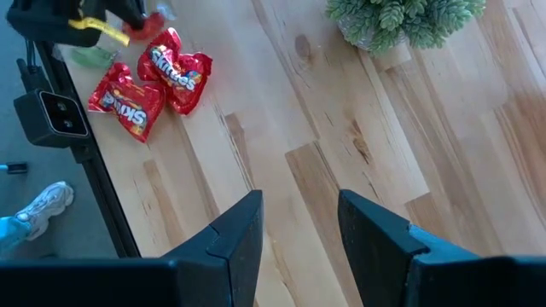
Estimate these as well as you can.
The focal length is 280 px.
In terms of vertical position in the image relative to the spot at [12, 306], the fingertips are further up.
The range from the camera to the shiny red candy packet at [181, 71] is 287 mm.
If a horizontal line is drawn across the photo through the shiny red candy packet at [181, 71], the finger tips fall below it.
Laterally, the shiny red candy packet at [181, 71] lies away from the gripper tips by 113 mm to the left.
